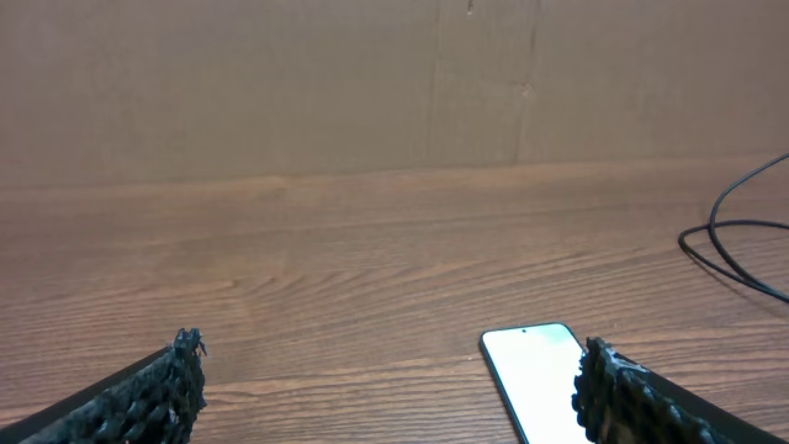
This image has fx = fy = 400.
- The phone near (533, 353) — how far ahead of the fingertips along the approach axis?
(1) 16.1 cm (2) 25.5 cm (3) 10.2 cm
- (1) 16.1 cm
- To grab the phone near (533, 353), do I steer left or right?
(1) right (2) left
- (1) right
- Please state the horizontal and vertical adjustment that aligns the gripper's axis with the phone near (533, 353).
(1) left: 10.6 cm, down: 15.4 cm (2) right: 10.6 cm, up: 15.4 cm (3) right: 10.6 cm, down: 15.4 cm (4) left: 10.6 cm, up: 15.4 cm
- (3) right: 10.6 cm, down: 15.4 cm
